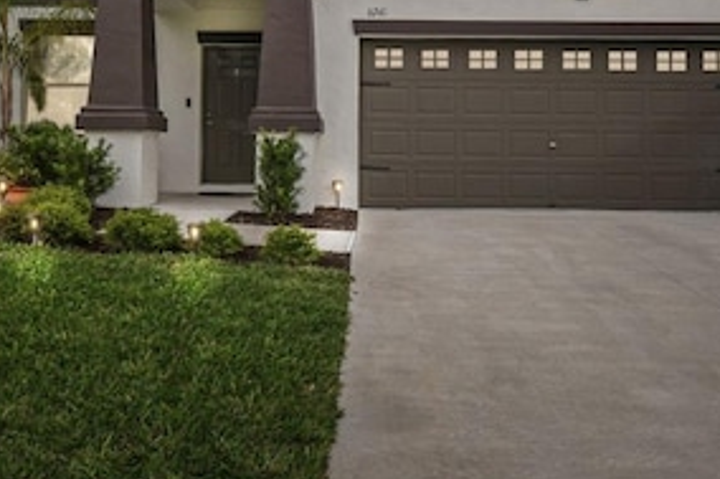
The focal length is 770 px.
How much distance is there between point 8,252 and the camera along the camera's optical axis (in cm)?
681

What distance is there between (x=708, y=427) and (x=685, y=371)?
0.85m

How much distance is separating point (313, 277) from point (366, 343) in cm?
148

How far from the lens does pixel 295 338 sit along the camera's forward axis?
16.5ft

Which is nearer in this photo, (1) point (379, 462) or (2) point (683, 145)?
(1) point (379, 462)

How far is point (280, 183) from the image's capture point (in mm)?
9475

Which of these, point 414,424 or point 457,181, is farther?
point 457,181

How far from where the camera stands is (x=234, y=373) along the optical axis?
14.1 ft

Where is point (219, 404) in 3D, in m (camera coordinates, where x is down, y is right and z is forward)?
(0.77, -0.68, 3.89)

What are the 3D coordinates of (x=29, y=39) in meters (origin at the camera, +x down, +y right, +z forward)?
(-3.19, -5.22, 11.86)

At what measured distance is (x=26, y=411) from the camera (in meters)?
3.76

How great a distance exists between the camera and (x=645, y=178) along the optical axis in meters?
11.0

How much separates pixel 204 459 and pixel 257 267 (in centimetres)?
355

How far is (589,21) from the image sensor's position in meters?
10.6

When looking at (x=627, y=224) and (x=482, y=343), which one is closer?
(x=482, y=343)

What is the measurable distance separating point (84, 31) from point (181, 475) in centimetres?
1037

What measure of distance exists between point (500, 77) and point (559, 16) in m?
1.21

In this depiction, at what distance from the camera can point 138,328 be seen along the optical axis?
5013 mm

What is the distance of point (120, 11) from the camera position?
963 centimetres

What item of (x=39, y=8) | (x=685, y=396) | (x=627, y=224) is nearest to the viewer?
(x=685, y=396)

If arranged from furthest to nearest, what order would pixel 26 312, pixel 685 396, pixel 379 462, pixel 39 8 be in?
pixel 39 8, pixel 26 312, pixel 685 396, pixel 379 462

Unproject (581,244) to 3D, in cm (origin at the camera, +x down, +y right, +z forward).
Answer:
(2, 245, 850)

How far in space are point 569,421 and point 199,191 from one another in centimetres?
878
